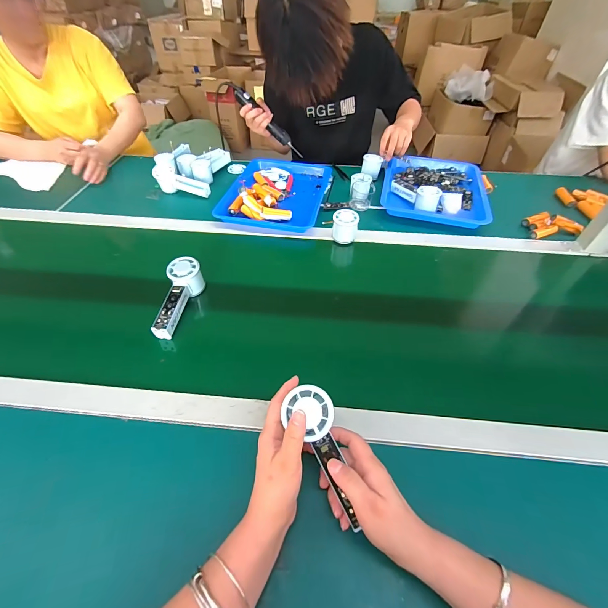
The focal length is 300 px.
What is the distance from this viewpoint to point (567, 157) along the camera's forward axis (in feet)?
3.490

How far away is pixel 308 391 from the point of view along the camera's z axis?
0.347 m

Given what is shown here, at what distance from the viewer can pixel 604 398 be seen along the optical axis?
32.96 inches

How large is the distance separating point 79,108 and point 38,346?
878 mm

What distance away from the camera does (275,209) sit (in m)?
0.749

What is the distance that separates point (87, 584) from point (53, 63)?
1.390m

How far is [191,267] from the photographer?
553 millimetres

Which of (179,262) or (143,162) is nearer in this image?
(179,262)

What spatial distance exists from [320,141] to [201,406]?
1072 mm

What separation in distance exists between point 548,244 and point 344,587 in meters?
0.789

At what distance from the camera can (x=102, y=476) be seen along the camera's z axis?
383 millimetres

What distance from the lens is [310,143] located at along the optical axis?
3.795 ft

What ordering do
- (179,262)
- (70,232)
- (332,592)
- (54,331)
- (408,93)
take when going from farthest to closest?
(70,232), (408,93), (54,331), (179,262), (332,592)

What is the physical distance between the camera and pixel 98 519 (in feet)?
1.203

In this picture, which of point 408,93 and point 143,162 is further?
point 408,93

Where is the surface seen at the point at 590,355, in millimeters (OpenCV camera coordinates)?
(793, 141, 861)

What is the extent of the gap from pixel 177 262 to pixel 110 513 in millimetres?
376

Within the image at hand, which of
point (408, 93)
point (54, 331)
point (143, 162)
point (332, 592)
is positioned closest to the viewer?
point (332, 592)

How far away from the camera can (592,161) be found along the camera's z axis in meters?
0.994

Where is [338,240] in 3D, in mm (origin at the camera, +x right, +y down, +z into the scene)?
(78, -150, 702)

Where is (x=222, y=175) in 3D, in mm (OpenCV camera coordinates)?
(-254, -398, 912)

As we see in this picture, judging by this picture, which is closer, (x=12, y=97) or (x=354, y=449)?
(x=354, y=449)

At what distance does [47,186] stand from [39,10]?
21.03 inches
